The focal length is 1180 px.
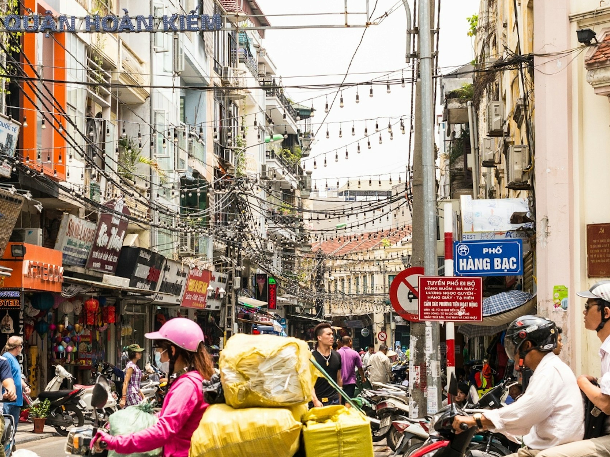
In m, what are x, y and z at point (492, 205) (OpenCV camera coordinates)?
(3.47, -0.42, 22.26)

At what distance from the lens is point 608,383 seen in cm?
672

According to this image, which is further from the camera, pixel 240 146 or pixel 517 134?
pixel 240 146

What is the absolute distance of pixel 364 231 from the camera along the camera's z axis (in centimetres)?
5263

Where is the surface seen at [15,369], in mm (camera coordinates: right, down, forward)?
(-2629, 1286, 10642)

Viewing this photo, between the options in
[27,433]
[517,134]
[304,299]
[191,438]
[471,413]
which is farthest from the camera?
[304,299]

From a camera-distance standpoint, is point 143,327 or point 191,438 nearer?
point 191,438

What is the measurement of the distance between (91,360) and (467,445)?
2558 cm

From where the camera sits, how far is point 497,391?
546 inches

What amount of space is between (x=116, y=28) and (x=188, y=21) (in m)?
0.98

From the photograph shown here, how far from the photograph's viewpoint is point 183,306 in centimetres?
4193

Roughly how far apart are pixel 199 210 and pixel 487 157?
464 inches

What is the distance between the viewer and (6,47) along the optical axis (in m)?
21.9

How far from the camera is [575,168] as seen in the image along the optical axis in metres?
16.9

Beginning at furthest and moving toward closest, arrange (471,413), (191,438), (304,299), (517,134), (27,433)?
1. (304,299)
2. (517,134)
3. (27,433)
4. (471,413)
5. (191,438)

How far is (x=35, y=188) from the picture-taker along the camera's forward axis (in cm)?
2503

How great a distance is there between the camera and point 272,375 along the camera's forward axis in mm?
5511

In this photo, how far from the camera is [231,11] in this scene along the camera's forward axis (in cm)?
2052

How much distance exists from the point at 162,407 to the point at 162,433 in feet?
0.77

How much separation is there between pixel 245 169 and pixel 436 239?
1471 inches

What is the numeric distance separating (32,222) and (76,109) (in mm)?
3272

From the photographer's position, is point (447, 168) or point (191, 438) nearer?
point (191, 438)

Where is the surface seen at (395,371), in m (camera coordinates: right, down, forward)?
(3.29, 5.27, 43.74)
